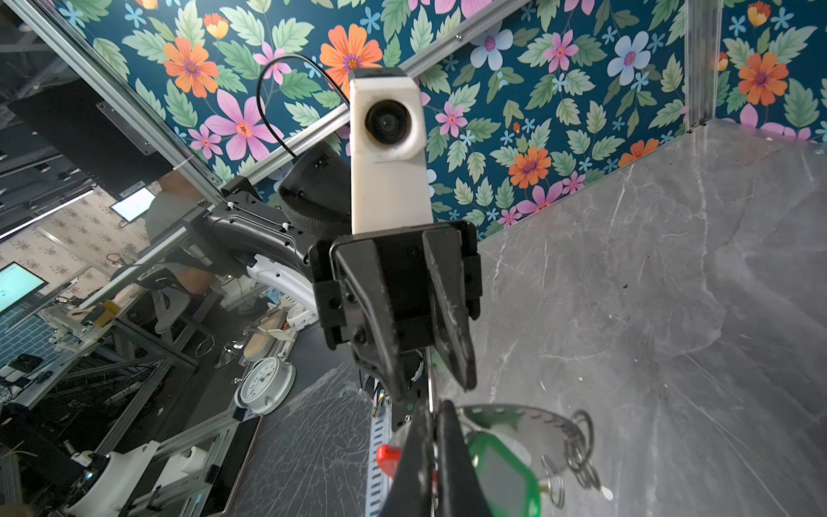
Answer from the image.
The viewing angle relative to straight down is 58 deg.
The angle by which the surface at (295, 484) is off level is 0 deg.
